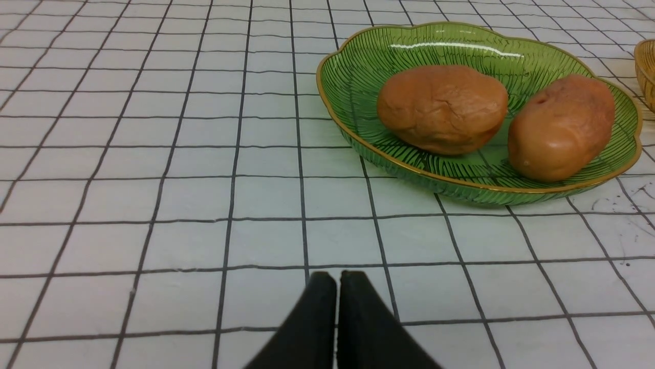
[request] Please determine how far apart the green plate @ x=353, y=77 and the potatoes @ x=443, y=107 are.
[reply] approximately 127 millimeters
[request] Who's farther from the camera here, the green plate @ x=353, y=77 or the potatoes @ x=443, y=107?
[reply] the green plate
[request] camera to pixel x=307, y=212 longer than camera to pixel x=320, y=147? Reply YES or NO.
[reply] NO
